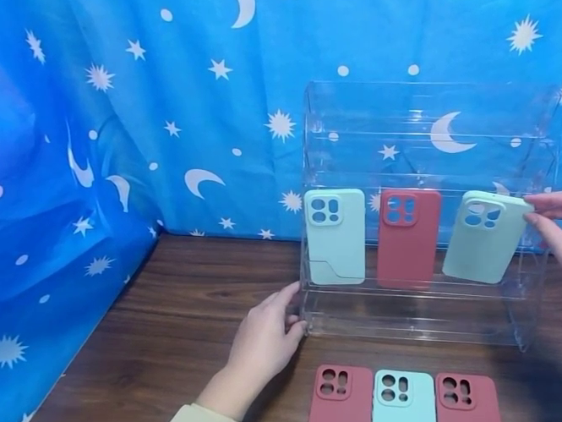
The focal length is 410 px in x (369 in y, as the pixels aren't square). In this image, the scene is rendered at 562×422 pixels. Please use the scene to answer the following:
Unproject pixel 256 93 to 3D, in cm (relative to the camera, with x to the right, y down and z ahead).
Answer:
(-3.1, -18.0, 57.4)

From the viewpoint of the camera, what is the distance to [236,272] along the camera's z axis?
72.9 cm

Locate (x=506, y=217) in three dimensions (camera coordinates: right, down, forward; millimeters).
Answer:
(246, 7, 413)

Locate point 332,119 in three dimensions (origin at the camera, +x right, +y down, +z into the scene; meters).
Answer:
(0.073, -0.144, 0.574)

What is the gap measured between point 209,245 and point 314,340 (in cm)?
32.5

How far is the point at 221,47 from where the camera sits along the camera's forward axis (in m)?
0.543

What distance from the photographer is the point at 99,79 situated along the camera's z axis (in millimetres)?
604

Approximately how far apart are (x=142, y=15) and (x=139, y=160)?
0.252m

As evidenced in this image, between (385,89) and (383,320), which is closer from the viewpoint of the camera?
(385,89)

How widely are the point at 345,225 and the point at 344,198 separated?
0.041 m

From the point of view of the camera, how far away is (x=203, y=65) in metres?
0.565

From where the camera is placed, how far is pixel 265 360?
0.462 m

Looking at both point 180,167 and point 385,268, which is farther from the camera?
point 180,167

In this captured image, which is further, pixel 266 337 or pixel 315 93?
pixel 315 93

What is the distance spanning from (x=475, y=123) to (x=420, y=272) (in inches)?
9.34

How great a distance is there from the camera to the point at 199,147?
0.667 meters

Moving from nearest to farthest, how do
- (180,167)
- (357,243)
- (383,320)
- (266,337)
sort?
(266,337) → (357,243) → (383,320) → (180,167)

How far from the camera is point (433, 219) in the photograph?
0.488 m

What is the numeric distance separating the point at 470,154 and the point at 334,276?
279 mm

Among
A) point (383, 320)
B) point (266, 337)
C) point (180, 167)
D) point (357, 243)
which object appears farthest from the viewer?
point (180, 167)

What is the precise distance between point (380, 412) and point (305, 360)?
0.415 feet

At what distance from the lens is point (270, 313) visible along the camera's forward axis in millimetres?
497

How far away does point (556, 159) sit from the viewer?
1.698 ft
